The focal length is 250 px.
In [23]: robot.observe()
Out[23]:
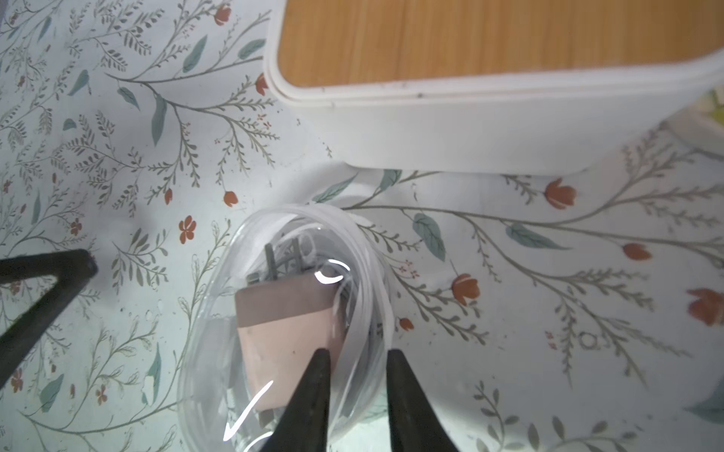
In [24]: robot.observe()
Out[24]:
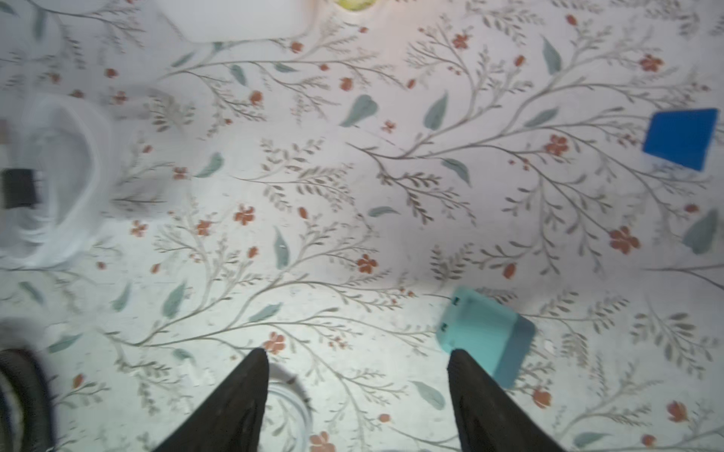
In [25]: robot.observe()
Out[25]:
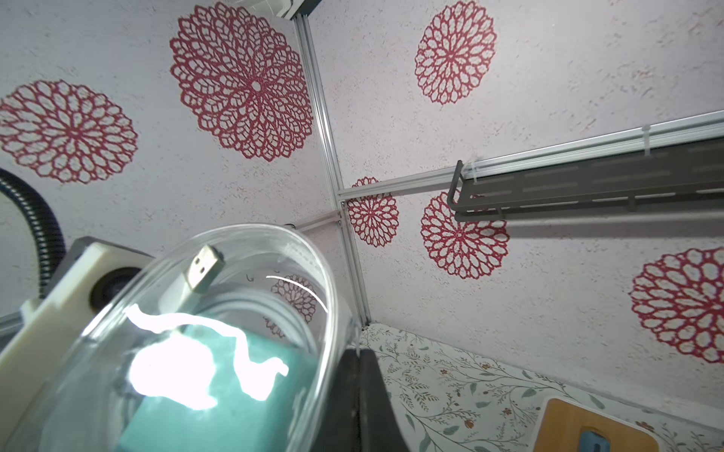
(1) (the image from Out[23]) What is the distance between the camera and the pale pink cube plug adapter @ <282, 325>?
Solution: approx. 9.9 cm
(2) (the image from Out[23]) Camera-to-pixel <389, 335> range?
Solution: approx. 11.8 cm
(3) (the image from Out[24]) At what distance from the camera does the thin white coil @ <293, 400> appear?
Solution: approx. 18.5 cm
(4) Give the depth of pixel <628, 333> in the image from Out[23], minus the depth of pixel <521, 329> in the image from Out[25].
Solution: -47.0 cm
